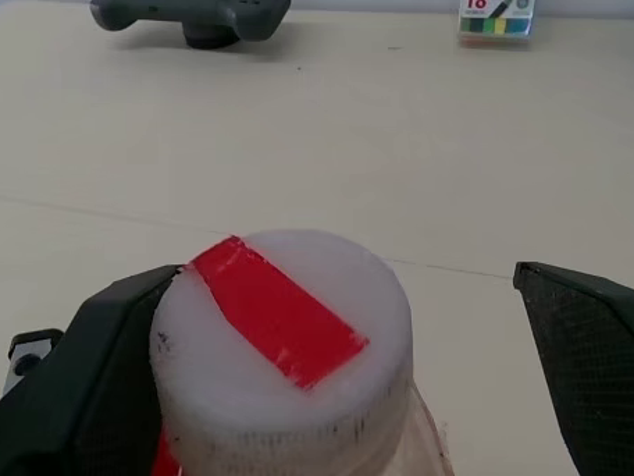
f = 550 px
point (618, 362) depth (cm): 7.4
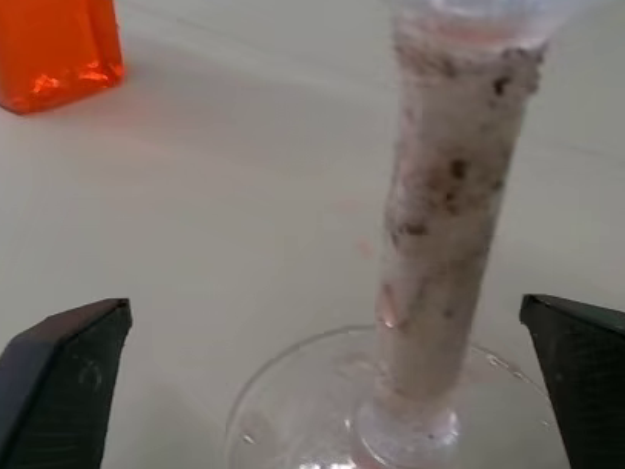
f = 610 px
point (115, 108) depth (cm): 24.1
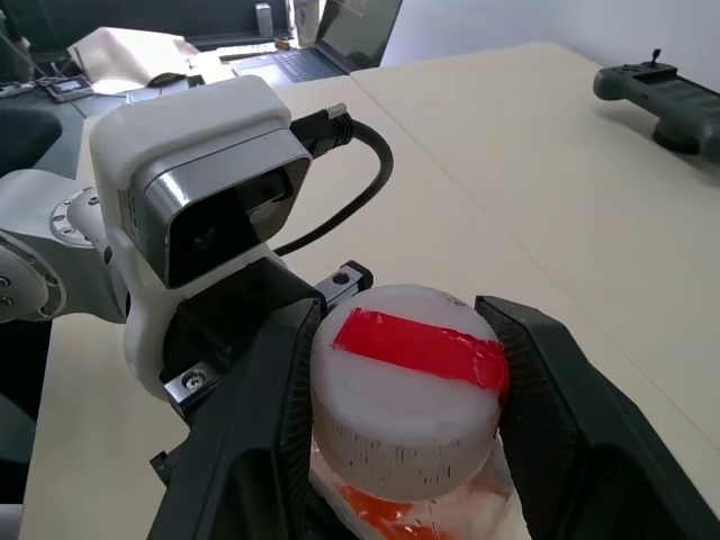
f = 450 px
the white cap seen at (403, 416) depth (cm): 7.4
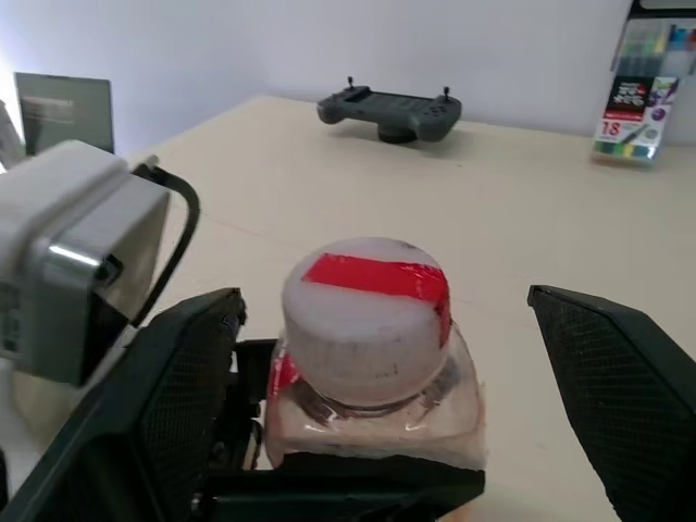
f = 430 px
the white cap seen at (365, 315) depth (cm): 8.0
